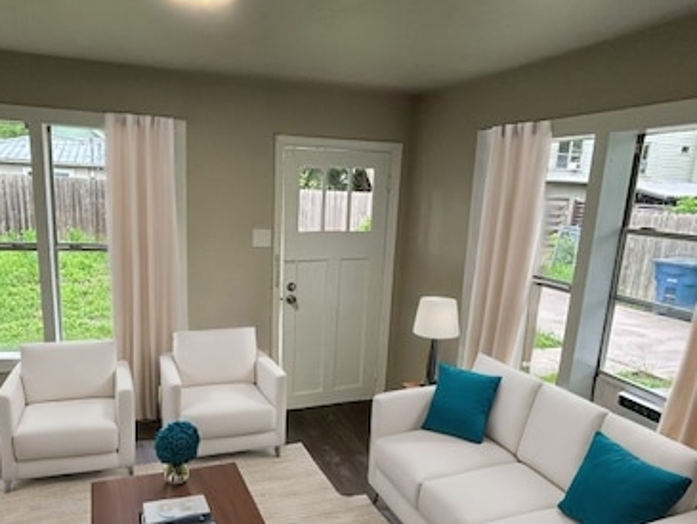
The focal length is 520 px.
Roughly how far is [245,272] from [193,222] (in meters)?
0.56

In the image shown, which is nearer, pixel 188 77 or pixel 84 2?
pixel 84 2

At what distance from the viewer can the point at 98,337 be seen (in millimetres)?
3757

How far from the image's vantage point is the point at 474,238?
3.74 meters

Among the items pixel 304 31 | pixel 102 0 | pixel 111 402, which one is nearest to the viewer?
pixel 102 0

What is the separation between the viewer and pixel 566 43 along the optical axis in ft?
9.36

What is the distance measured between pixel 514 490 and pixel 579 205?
1657mm

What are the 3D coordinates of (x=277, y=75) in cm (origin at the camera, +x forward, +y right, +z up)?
(366, -52, 128)

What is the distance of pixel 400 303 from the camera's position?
15.1 ft

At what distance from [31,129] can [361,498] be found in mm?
3222

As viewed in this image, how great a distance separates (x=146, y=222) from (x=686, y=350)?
3.23 metres

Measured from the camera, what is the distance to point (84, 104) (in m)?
3.41

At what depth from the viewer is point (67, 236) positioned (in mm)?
3565

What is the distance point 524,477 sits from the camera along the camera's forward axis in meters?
2.61

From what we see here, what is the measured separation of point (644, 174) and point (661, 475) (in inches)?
61.2

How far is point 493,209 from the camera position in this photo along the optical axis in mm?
3470

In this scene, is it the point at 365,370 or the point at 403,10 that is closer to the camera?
the point at 403,10

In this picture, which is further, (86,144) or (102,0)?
(86,144)

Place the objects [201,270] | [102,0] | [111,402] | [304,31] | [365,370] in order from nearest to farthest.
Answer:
[102,0] → [304,31] → [111,402] → [201,270] → [365,370]

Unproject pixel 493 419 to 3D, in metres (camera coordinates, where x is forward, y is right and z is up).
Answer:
(2.98, 0.81, -0.91)

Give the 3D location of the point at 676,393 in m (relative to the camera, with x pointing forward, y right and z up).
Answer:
(2.39, 1.42, -0.59)

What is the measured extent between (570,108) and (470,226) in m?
0.98

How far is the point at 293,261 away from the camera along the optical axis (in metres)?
4.16
